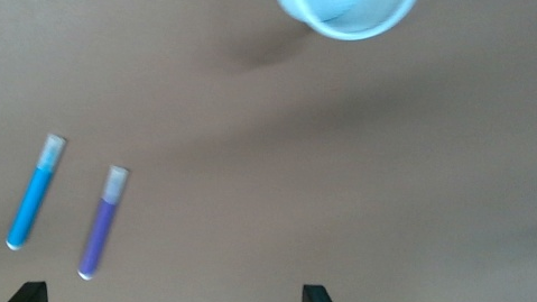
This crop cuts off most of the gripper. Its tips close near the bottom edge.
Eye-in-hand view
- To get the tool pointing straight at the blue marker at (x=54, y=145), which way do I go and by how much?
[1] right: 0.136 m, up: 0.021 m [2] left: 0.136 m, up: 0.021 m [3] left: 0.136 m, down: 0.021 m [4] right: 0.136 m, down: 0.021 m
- 2
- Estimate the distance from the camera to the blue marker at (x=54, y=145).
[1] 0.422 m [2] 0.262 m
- 1
